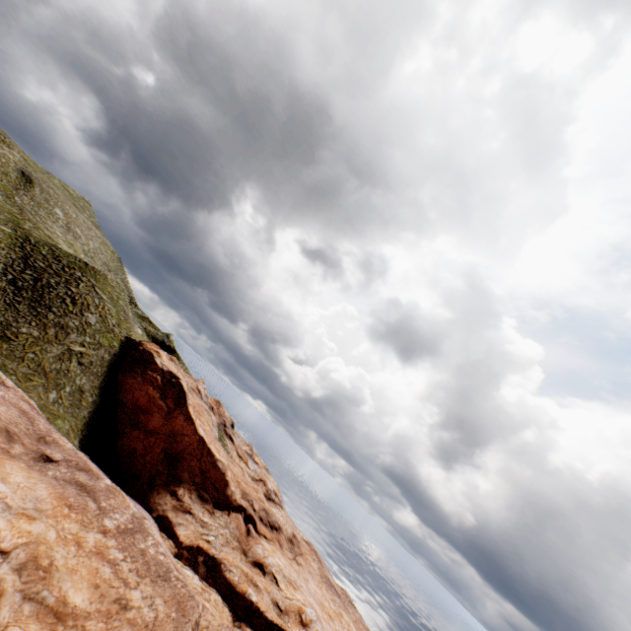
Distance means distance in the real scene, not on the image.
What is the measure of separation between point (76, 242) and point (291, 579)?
6542cm

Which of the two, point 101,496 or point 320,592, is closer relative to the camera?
point 101,496

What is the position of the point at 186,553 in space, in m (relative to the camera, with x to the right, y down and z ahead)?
(-11.78, 21.80, 28.89)

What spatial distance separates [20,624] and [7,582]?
195 cm

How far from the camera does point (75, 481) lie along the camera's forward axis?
69.5 ft

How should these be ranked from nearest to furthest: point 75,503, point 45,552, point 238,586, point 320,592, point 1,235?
point 45,552 → point 75,503 → point 238,586 → point 1,235 → point 320,592

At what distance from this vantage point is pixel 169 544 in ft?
94.9

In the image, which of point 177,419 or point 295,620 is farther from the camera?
point 177,419

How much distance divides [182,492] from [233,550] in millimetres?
8032

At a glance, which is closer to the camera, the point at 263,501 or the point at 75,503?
the point at 75,503

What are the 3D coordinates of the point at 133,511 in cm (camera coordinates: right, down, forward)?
(-1307, 1406, 2267)

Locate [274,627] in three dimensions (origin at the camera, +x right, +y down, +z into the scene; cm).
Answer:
(-351, 2675, 2705)

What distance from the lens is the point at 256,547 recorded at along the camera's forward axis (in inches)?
1441

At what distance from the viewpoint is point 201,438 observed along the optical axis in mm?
37188

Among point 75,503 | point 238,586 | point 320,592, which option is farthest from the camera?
point 320,592

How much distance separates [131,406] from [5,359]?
13.1 meters

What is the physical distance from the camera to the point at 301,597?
34.8 meters

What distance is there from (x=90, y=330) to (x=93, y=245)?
41.0 meters

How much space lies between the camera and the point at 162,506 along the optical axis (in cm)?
3142

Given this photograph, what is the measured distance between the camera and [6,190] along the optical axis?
47.5m

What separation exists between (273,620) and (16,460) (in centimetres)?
2428

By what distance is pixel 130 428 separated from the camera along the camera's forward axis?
116 ft

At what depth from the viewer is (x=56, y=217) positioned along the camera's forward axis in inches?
2276
